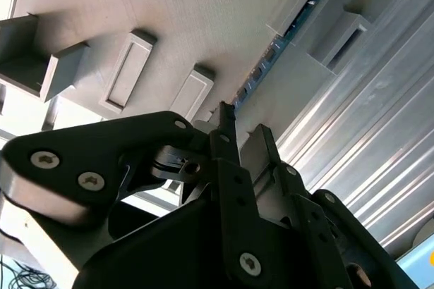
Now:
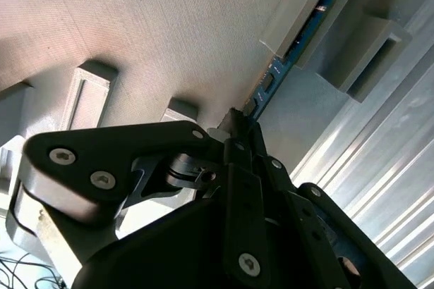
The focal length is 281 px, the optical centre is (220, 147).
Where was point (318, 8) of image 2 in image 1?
[309, 2]
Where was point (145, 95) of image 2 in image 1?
[175, 60]
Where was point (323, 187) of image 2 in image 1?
[306, 150]
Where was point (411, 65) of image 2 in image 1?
[378, 54]
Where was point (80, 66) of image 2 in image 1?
[130, 32]
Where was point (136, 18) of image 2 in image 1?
[176, 0]
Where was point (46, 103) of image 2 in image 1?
[97, 61]
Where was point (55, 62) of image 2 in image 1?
[109, 28]
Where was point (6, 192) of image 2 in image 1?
hidden
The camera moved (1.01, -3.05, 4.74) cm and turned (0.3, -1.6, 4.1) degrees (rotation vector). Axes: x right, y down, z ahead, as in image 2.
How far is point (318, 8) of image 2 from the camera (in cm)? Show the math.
In image 1: (309, 2)
Lens distortion: small
Corrected for the turn = (309, 2) rotated by (-0.3, 1.6, -4.1) degrees = (307, -4)
Shift in y = -4 - 8 = -12 px
Pixels from centre = -4 - 147 = -151 px
Depth = (focal length * move down - pixels from centre * move ahead) / shift = (281 * (-3.05) - (-151) * 4.74) / (-12) = (-857.05 - (-715.74)) / (-12) = -141.31 / (-12) = 11.8 cm
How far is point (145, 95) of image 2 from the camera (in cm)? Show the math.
In image 1: (175, 60)
Lens distortion: small
Corrected for the turn = (175, 60) rotated by (-0.3, 1.6, -4.1) degrees = (177, 65)
Shift in x = 177 - 145 = 32 px
Pixels from centre = 177 - 220 = -43 px
Depth = (focal length * move right - pixels from centre * move ahead) / shift = (281 * 1.01 - (-43) * 4.74) / 32 = (283.81 - (-203.82)) / 32 = 487.63 / 32 = 15.2 cm
